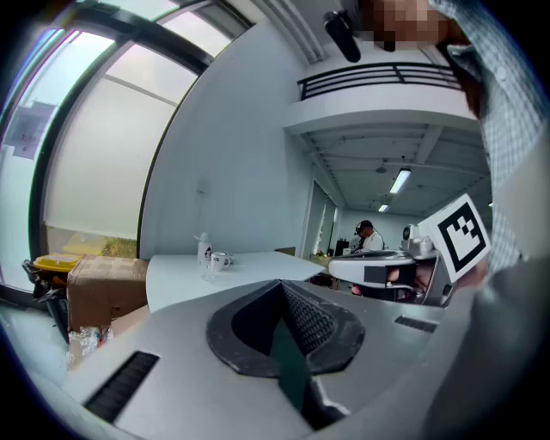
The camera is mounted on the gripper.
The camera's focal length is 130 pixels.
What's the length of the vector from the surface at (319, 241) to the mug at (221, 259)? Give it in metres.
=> 3.64 metres
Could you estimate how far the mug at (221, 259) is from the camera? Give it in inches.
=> 26 inches
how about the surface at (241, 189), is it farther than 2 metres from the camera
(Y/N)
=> N
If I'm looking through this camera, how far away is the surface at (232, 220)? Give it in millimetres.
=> 1119 millimetres
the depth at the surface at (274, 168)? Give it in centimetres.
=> 149 centimetres
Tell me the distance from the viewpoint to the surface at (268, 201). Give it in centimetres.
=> 148 centimetres
